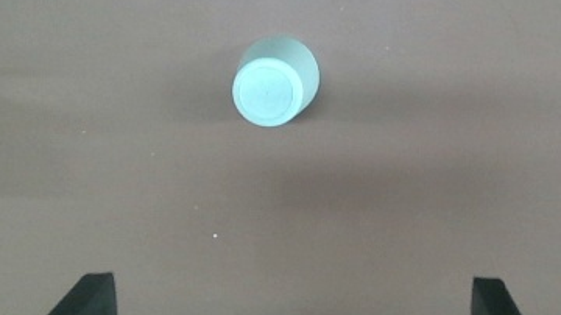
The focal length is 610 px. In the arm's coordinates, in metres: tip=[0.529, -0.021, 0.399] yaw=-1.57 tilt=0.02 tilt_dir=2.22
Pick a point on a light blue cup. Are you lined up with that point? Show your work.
Light blue cup: at (276, 84)
Spot straight below the gripper: (332, 80)
Gap right in the image ≈ -0.042 m
Gap up in the image ≈ 0.009 m
Image right, in the arm's axes = (cos(yaw), sin(yaw)) = (cos(-1.57), sin(-1.57)) = (0.001, -1.000)
Image up, in the arm's axes = (-sin(yaw), cos(yaw)) = (1.000, 0.001)
Move = gap right × image right + gap up × image up = -0.042 × (0.001, -1.000) + 0.009 × (1.000, 0.001) = (0.009, 0.042) m
Target = tip + move = (0.529, -0.021) + (0.009, 0.042) = (0.538, 0.021) m
Distance to move = √(0.009² + 0.042²) = 0.043 m
Lined up (within 0.02 m)? 0.043 ≥ 0.02, so no
